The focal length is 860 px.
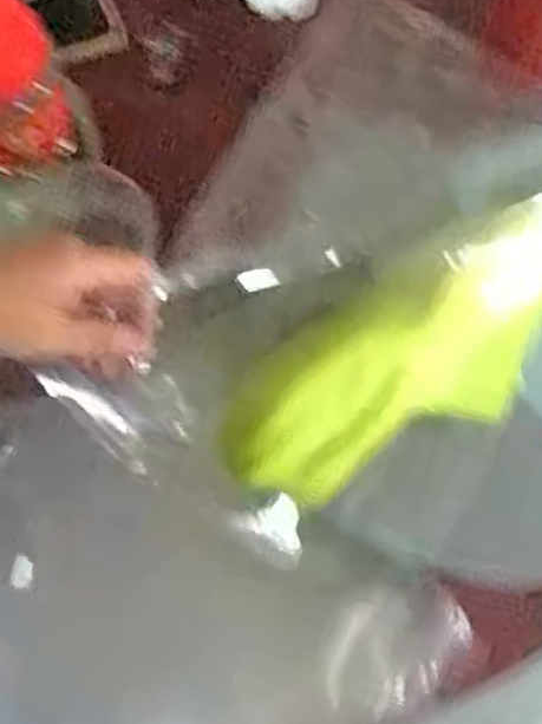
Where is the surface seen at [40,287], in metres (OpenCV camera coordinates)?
(-0.113, -0.037, 0.426)

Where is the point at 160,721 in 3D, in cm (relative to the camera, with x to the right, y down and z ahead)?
(-7.8, 25.2, 60.1)

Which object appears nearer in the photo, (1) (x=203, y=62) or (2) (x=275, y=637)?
(2) (x=275, y=637)

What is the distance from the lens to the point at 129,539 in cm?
63.4

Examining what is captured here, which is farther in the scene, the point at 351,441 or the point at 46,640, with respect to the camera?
the point at 46,640

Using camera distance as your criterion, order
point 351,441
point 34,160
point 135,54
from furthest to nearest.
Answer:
1. point 135,54
2. point 34,160
3. point 351,441

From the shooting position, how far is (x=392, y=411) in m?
0.476

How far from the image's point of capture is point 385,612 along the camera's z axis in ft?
1.994

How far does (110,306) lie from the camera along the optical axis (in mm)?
440

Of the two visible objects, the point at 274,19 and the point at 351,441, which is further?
the point at 274,19

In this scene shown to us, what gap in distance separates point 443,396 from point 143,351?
0.181m

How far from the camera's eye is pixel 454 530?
55.3 centimetres

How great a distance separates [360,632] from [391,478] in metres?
0.131

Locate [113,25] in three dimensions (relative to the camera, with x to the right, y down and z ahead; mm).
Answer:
(-139, -297, 766)

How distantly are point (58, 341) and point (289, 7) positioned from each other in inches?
18.45

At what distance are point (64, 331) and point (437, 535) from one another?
0.911ft

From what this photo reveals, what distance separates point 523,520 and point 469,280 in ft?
0.522

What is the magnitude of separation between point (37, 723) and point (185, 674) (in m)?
0.105

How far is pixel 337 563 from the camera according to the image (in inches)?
24.38

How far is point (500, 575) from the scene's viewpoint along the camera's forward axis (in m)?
0.554

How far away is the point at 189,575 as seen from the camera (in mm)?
631

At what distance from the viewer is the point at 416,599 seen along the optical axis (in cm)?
60.3

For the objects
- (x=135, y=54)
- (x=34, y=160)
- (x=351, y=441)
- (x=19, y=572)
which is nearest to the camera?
(x=351, y=441)
